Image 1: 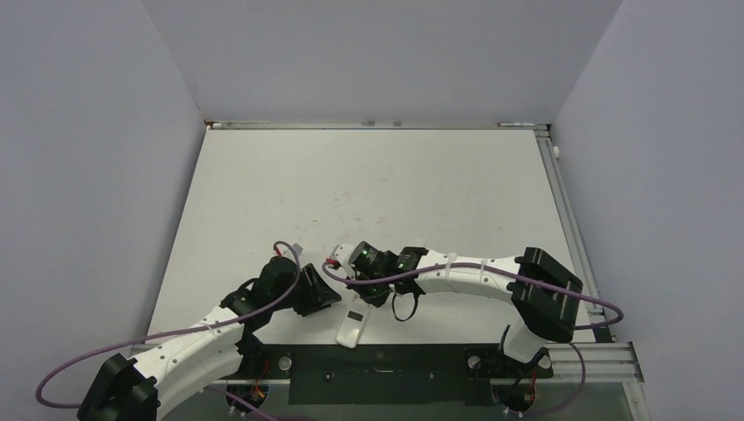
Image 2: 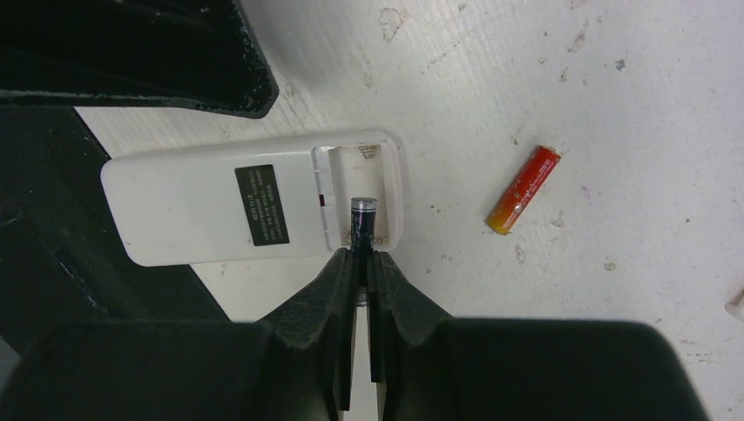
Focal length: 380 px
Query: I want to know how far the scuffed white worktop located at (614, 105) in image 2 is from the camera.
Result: 16.0 cm
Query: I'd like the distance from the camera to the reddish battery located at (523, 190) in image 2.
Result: 16.6 cm
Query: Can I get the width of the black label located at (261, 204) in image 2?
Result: 1.6 cm
